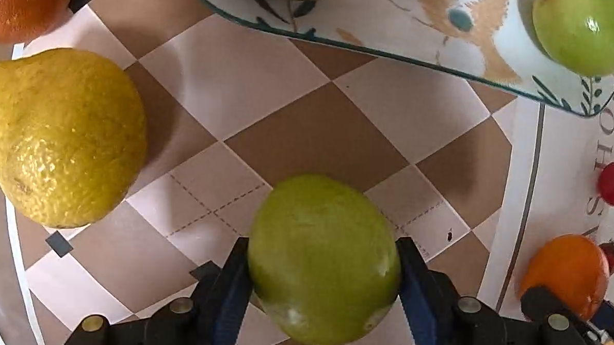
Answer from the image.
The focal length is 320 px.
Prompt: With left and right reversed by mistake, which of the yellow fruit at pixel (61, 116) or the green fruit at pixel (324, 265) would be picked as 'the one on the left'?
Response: the green fruit

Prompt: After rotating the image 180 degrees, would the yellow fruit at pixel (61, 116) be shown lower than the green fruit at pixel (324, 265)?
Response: yes

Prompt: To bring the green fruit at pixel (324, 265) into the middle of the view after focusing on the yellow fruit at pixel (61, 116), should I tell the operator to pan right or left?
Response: right

